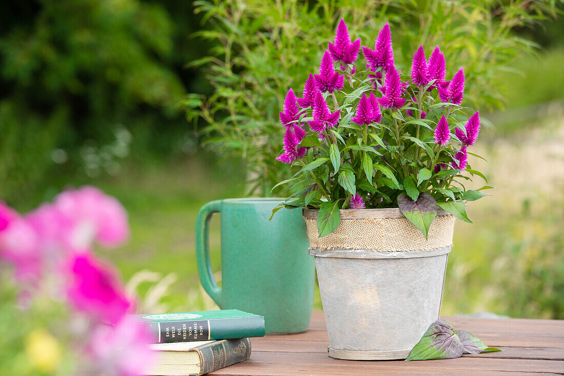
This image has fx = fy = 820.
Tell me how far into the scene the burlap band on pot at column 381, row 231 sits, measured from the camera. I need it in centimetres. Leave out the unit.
83.7
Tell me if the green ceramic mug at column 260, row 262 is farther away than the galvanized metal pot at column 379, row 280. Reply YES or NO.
YES
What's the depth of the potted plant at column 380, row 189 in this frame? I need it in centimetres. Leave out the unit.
87.8
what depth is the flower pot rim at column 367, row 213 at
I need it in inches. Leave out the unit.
32.9
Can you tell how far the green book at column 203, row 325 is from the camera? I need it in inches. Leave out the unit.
33.0
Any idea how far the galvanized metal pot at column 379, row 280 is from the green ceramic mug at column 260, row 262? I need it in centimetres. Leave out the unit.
18.7
